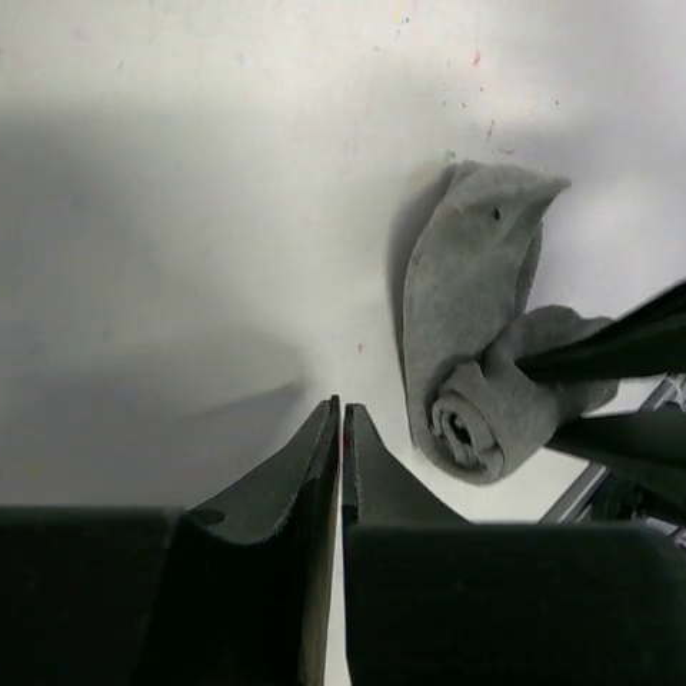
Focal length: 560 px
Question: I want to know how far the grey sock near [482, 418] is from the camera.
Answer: 0.195m.

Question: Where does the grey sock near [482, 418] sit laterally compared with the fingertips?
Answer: Right 0.047m.

